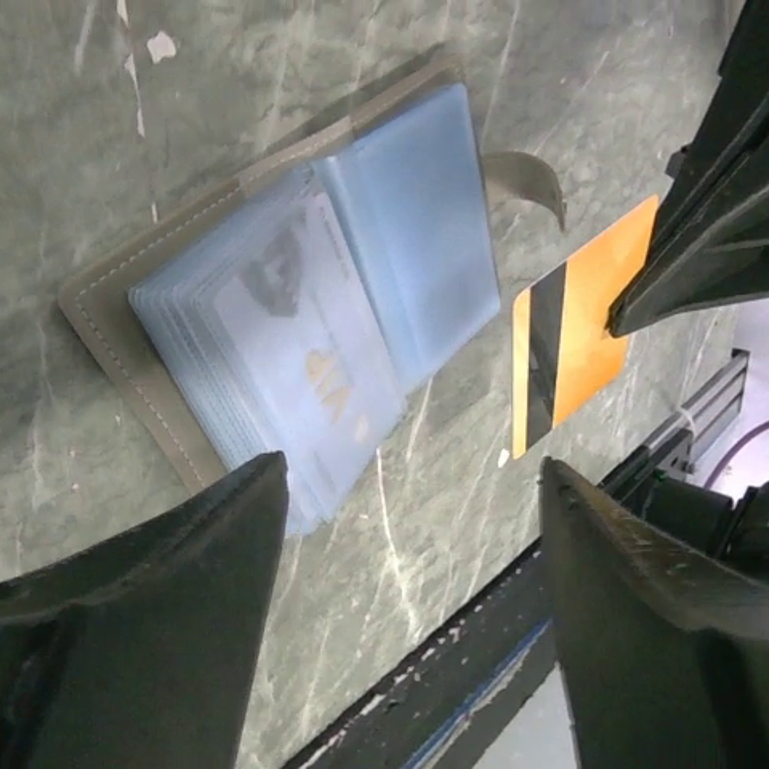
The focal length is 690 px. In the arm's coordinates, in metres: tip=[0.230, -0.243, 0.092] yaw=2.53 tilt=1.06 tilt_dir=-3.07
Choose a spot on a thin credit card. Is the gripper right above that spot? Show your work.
Thin credit card: pixel (566, 348)
Spot straight below the gripper: (231, 411)
Error right in the picture: about 0.092 m
Error up in the picture: about 0.007 m
Picture right, in the arm's axes = (cos(yaw), sin(yaw)) = (cos(2.53), sin(2.53)) = (-0.819, 0.574)
Picture up, in the arm's axes = (-sin(yaw), cos(yaw)) = (-0.574, -0.819)
Move = error right * picture right + error up * picture up = 0.092 * (-0.819, 0.574) + 0.007 * (-0.574, -0.819) = (-0.079, 0.047) m
Target = tip + move = (0.230, -0.243) + (-0.079, 0.047) = (0.151, -0.196) m
Distance to move = sqrt((-0.079)^2 + 0.047^2) = 0.092 m
Lined up (within 0.02 m)? 0.092 >= 0.02, so no
